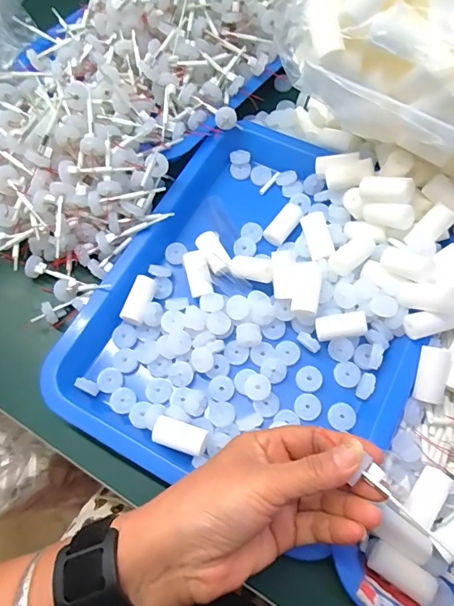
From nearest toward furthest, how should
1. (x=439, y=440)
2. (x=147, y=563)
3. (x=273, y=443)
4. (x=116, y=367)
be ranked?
(x=147, y=563), (x=273, y=443), (x=439, y=440), (x=116, y=367)

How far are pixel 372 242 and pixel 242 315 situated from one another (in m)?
0.13

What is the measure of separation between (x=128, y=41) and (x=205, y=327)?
0.999 feet

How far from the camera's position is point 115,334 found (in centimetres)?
38.0

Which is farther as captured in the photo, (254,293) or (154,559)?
(254,293)

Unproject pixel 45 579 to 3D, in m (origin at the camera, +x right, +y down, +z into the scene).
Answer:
(-0.095, 0.145, 0.229)

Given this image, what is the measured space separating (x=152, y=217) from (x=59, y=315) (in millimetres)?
124

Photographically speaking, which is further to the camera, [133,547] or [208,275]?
[208,275]

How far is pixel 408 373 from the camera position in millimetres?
330

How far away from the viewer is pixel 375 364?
349mm

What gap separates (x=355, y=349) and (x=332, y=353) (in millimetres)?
20

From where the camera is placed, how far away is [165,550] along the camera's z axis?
0.730ft

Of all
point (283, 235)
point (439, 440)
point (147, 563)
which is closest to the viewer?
point (147, 563)

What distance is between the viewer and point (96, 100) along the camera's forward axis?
40.7 centimetres

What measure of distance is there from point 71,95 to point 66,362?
231 millimetres

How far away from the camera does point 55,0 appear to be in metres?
0.60

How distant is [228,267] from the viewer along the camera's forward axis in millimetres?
395

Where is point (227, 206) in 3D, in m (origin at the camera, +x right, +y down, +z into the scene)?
(0.001, -0.094, 0.428)

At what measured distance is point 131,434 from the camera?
35.4 cm

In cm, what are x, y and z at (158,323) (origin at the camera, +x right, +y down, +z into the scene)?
(-5.9, 1.8, 37.8)

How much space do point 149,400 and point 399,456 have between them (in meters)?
0.20

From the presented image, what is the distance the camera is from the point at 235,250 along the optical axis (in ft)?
1.34

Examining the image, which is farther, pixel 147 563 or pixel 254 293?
pixel 254 293
